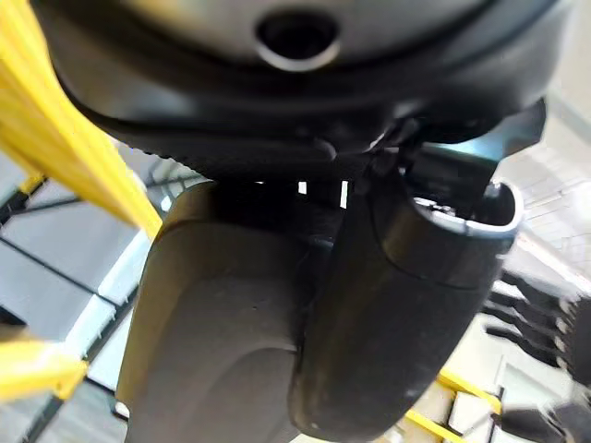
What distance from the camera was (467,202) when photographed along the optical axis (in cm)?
6.1

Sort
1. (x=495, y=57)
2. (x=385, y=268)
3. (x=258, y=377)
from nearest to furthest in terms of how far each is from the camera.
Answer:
(x=495, y=57), (x=385, y=268), (x=258, y=377)

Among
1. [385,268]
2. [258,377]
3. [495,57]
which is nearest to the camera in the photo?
[495,57]

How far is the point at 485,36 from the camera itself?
4.0cm

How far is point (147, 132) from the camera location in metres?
0.057

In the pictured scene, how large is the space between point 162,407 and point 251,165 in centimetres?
10.0

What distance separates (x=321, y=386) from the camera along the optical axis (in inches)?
3.25

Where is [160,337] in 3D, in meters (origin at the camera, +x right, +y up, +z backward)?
(-0.051, -0.036, -0.096)

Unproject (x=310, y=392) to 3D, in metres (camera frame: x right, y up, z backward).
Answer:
(0.000, -0.049, -0.085)

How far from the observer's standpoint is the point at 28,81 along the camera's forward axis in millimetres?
305

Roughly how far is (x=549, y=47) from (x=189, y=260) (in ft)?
0.309

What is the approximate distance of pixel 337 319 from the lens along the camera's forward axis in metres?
0.073

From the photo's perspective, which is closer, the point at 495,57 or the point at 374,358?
the point at 495,57

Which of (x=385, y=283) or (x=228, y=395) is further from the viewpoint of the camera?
(x=228, y=395)

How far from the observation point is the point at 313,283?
8.5cm

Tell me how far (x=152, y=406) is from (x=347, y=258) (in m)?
0.099

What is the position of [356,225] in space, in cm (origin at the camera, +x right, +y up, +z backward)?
(1.1, 0.2, -6.6)

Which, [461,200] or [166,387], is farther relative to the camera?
[166,387]

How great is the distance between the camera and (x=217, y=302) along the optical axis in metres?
0.088

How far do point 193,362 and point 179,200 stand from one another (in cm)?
5.7

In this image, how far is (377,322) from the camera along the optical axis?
2.78 inches

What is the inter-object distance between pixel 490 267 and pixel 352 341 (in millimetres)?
38

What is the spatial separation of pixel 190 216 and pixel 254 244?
0.023m
